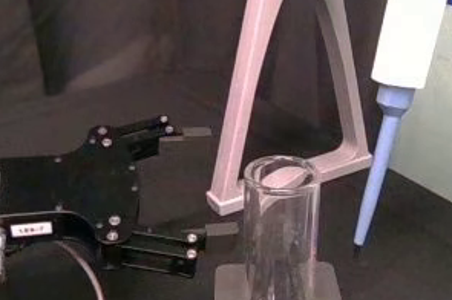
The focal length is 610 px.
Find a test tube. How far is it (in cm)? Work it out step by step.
Pixel: (279, 181)
Edge pixels: (247, 280), (313, 280)
Size in pixels = 313 - 247 = 66 px
Actual size ≈ 1.6 cm
Distance = focal length * actual size / size in pixels = 610 * 1.6 / 66 = 14.8 cm
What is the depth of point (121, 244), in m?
0.314
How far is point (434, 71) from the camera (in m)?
0.885
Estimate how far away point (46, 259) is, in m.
0.454
